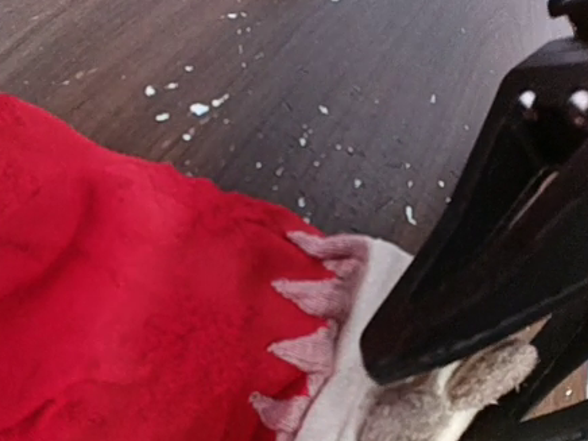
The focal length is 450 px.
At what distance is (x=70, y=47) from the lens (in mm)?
119

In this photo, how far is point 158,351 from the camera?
0.276ft

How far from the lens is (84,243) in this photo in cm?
8.7

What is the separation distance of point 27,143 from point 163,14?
0.246 ft

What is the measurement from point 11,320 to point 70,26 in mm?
93

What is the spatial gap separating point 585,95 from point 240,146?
0.091 m

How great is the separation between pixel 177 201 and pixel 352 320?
4.8 centimetres

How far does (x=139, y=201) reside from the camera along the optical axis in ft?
0.307

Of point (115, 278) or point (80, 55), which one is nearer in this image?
point (115, 278)

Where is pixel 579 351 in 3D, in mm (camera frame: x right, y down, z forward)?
(74, 33, 98)

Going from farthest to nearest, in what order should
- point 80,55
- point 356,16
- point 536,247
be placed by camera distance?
point 356,16 > point 80,55 > point 536,247

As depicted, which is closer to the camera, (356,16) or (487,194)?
(487,194)

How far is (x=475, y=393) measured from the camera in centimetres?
8.6

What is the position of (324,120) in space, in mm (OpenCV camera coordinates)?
(10, -33, 149)

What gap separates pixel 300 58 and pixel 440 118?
0.066m

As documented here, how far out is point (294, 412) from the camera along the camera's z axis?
8.6 centimetres

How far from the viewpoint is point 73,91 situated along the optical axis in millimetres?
113

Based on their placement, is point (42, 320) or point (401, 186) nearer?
point (42, 320)

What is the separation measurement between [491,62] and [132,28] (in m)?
0.198

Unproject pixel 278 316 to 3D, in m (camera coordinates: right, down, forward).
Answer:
(-0.004, 0.021, 0.098)

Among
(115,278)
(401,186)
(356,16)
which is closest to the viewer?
(115,278)

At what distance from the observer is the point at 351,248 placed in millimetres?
112

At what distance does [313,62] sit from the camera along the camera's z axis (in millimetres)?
161
